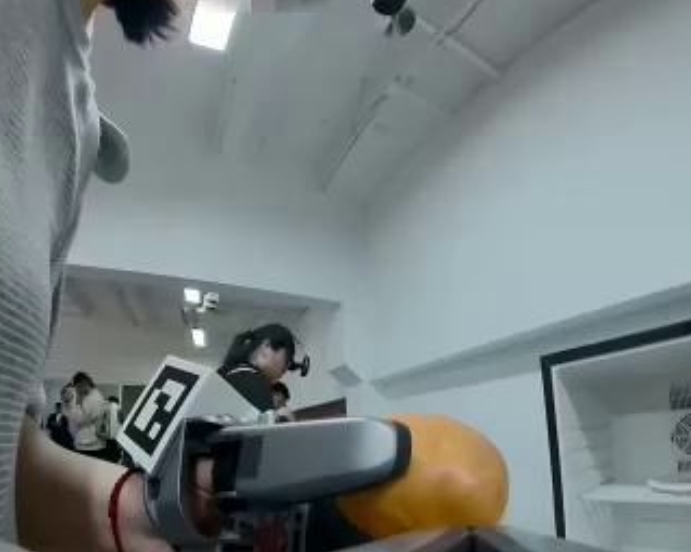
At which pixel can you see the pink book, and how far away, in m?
I don't see a pink book.

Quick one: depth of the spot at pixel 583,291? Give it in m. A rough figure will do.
Approximately 1.0 meters.

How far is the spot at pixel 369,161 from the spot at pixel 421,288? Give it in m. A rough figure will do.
Approximately 1.4 meters.

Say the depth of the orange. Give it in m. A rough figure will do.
Approximately 0.1 meters.

